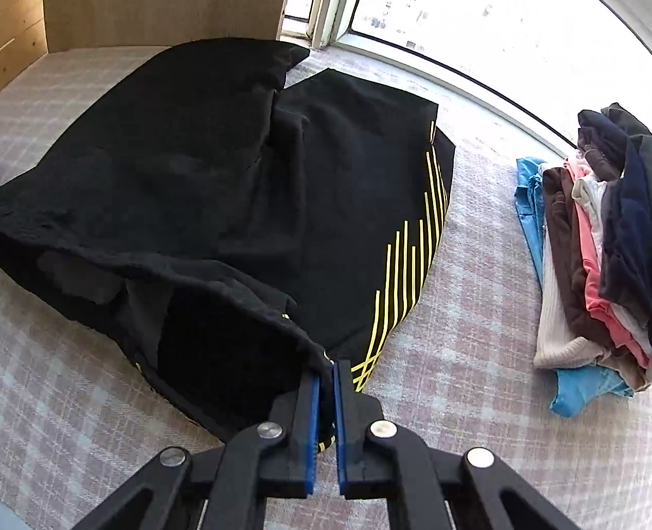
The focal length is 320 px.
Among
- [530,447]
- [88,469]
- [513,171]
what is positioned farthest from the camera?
[513,171]

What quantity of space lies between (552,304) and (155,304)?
315 millimetres

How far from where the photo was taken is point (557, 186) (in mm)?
274

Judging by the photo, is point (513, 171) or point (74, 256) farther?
point (513, 171)

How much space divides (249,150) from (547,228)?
0.309 m

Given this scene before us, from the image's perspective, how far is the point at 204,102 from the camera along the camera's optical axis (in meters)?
0.287

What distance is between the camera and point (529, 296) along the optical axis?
267 millimetres

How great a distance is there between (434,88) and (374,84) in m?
0.127

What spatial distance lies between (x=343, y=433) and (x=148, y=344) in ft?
0.444

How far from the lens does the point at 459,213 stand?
291 millimetres

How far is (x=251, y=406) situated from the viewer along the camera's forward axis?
0.527ft

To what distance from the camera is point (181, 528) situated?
0.049 metres

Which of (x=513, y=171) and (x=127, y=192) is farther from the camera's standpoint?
(x=513, y=171)

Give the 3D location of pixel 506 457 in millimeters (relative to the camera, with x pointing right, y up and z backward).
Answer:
(148, -154, -192)

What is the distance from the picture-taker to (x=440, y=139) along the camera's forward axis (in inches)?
12.73

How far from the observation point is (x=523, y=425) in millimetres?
207

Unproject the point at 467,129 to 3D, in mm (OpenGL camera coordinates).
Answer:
(187, 184, -368)

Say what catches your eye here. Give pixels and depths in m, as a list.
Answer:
- black shorts (223, 189): 0.246 m
